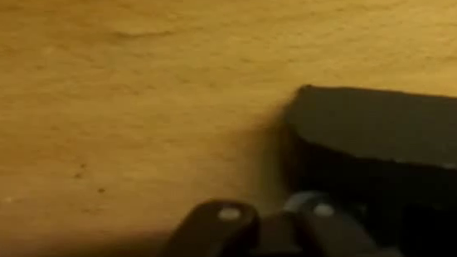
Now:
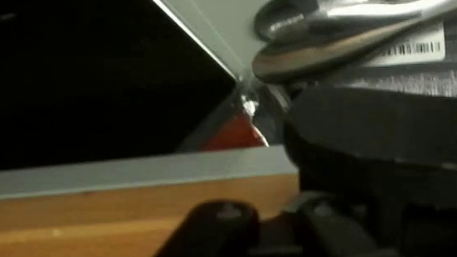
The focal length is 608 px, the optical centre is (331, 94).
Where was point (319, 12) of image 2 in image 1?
out of view
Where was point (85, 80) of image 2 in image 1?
out of view
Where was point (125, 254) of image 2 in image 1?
out of view
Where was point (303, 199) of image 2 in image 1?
on the gripper
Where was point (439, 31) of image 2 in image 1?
out of view
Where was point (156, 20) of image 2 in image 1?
out of view
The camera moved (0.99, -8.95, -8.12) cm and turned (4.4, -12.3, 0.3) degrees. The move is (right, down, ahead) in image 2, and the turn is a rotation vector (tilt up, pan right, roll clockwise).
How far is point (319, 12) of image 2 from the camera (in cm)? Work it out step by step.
In image 1: out of view, so can't triangulate
Depth by eye ≈ 34.2 cm
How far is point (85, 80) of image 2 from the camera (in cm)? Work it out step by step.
In image 1: out of view, so can't triangulate
Depth by eye ≈ 35.6 cm
